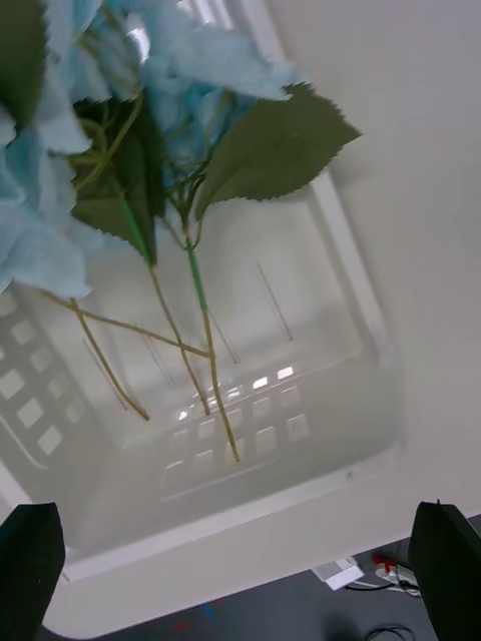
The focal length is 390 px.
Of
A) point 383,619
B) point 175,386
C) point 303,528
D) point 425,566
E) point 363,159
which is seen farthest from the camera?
point 383,619

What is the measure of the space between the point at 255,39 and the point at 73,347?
0.26 metres

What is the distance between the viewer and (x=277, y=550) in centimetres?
40.8

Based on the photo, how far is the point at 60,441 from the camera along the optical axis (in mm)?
294

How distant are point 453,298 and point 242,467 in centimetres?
21.9

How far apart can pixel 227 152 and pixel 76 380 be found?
0.23 meters

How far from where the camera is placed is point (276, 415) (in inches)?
11.97

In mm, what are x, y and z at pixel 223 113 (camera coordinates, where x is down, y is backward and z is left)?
(-128, -241, 9)

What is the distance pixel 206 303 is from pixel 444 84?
0.768ft

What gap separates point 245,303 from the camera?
0.32 meters

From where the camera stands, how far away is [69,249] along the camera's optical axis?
176 mm

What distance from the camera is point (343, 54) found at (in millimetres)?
271

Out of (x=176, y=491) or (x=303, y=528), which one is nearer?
(x=176, y=491)

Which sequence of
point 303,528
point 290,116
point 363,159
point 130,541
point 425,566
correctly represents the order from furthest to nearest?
point 303,528
point 363,159
point 130,541
point 290,116
point 425,566

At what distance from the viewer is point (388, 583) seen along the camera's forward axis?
55.49 inches

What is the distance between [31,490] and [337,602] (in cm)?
161.3

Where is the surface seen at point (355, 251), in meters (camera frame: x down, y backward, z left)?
(-0.048, -0.272, -0.081)

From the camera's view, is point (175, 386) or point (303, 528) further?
point (303, 528)

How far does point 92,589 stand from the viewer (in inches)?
16.90

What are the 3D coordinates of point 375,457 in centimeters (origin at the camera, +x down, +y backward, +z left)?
(8.1, -23.1, -8.1)

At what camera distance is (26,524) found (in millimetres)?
88

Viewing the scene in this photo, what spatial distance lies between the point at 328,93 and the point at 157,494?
1.028 feet

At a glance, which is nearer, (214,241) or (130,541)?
(130,541)
